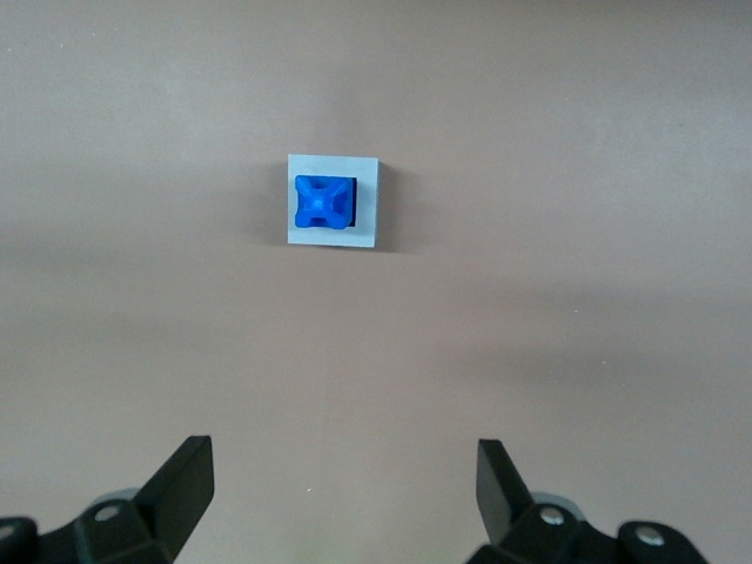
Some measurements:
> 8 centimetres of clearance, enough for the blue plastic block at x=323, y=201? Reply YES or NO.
YES
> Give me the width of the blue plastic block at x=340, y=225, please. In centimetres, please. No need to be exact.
9 centimetres
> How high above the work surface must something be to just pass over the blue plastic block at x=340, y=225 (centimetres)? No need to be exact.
10 centimetres
